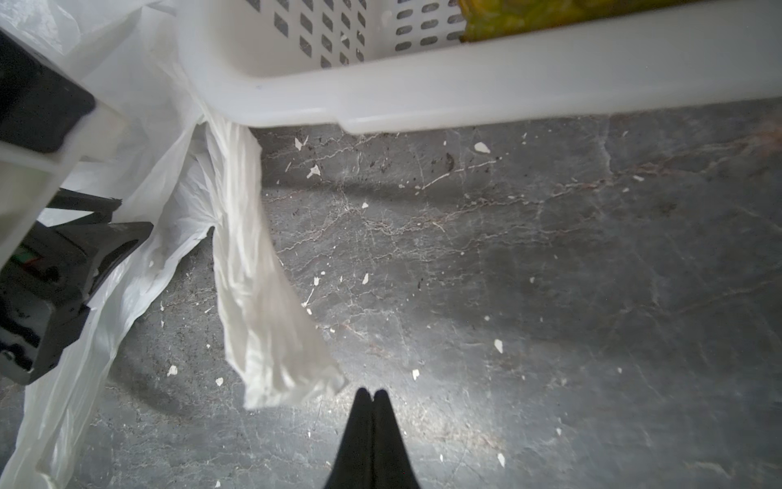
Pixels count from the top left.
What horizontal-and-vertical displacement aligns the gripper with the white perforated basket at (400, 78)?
Right: 0.5cm / up: 9.2cm

